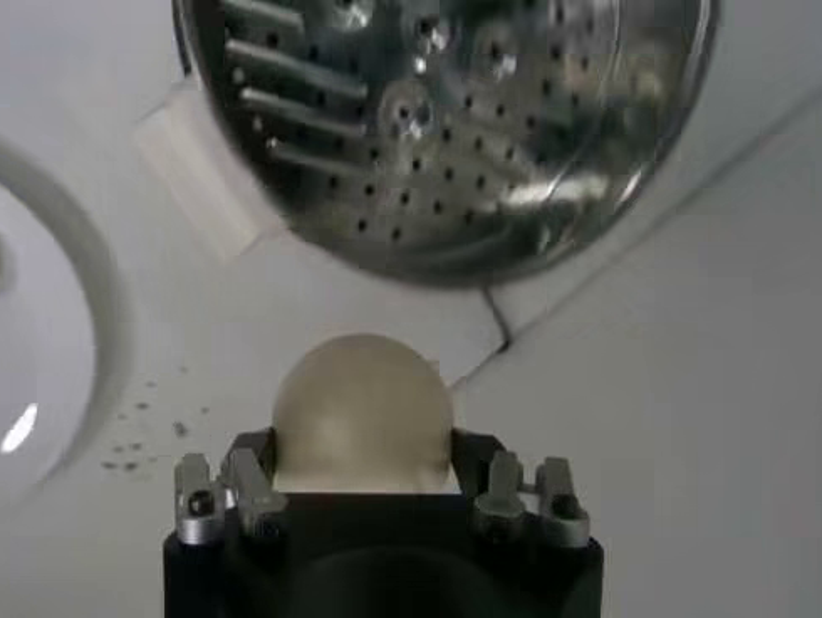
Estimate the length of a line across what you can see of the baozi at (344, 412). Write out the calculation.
Physical size ≈ 7.5 cm
Opposite edges: (274, 411), (453, 414)
Size in pixels = √((453 - 274)² + (414 - 411)²) = 179 px
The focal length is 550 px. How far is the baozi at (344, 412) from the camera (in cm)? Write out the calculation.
Depth = focal length · physical size / size in pixels = 550 · 7.5 / 179 = 23.0 cm
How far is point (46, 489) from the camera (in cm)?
50.1
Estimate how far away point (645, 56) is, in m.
0.324
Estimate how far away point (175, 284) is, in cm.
48.0
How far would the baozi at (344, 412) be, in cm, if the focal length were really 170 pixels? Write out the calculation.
Depth = focal length · physical size / size in pixels = 170 · 7.5 / 179 = 7.1 cm
